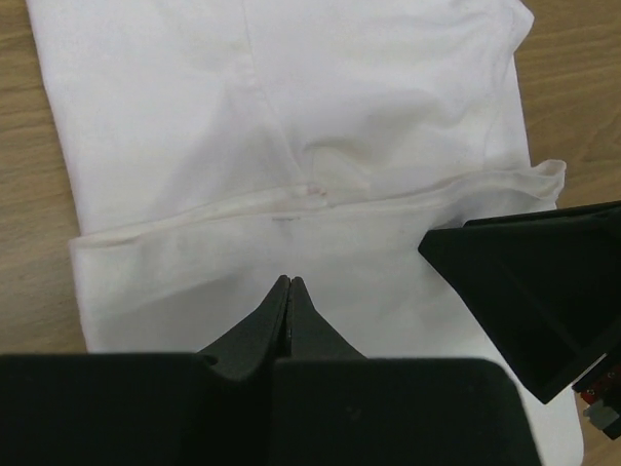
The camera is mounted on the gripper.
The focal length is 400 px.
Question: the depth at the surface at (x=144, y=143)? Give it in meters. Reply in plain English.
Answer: Estimated at 0.165 meters.

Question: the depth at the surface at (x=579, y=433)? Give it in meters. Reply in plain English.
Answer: Estimated at 0.267 meters.

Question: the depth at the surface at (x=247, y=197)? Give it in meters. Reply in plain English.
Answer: Estimated at 0.182 meters.

